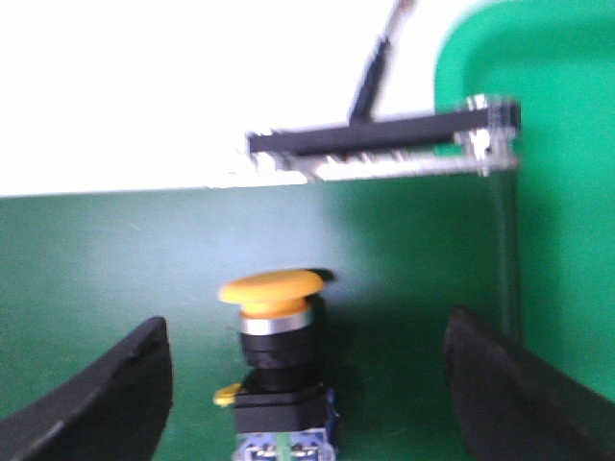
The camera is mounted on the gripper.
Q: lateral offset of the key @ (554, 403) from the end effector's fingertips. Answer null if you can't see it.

null

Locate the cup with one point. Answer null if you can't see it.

null

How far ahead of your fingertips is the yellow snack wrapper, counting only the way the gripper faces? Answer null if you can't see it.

null

Where in the image can you see the green belt? Answer null if you can't see it.

(115, 259)

Which way must you shift to be aligned with the green bin @ (557, 115): left or right? Answer null if you can't see it.

Right.

